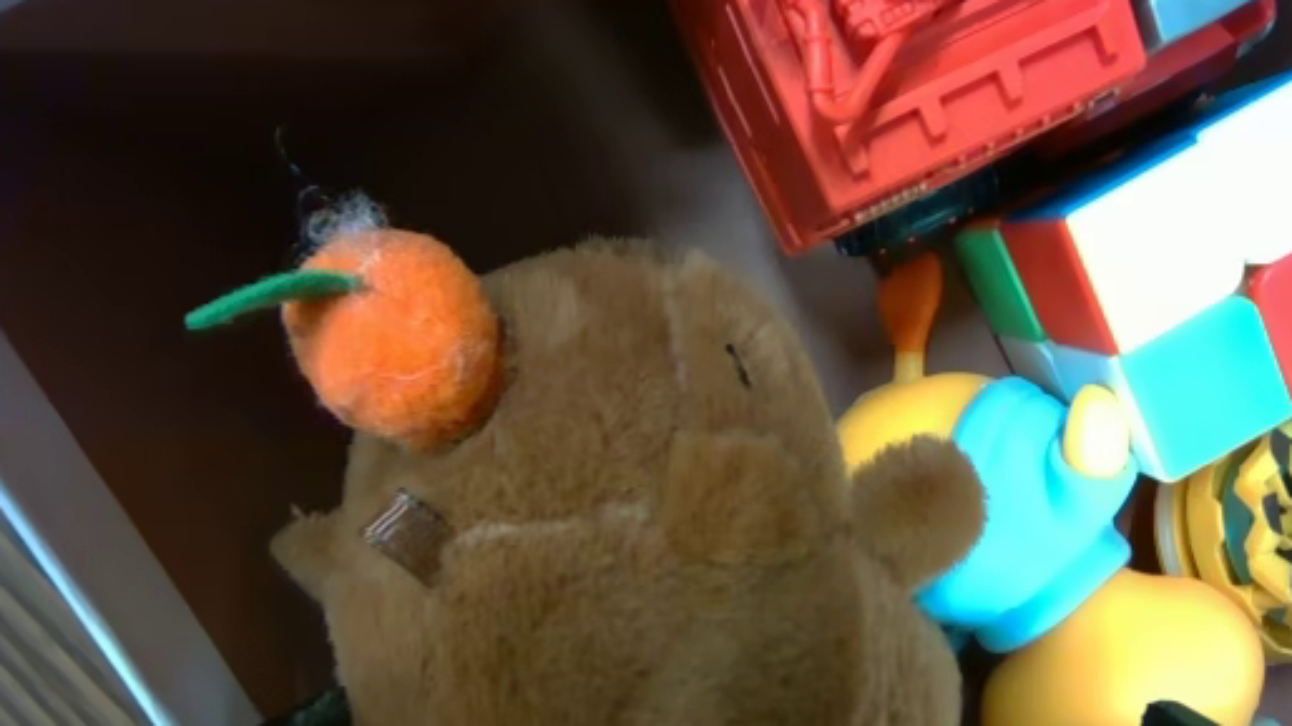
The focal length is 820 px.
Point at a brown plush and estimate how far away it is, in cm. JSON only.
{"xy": [649, 609], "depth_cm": 8.2}
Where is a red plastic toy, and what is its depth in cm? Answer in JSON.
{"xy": [908, 86], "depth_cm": 10.0}
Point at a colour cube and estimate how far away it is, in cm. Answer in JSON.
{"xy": [1215, 262], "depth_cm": 12.7}
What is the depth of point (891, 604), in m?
0.109
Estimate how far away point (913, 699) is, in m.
0.109
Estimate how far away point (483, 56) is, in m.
0.156
